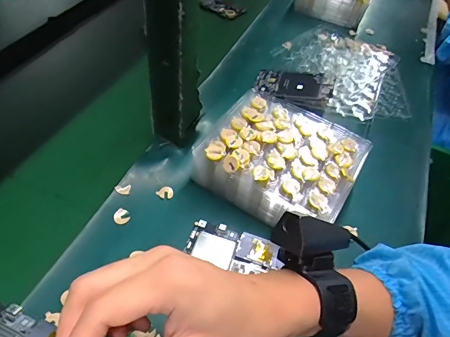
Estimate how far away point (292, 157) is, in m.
0.42
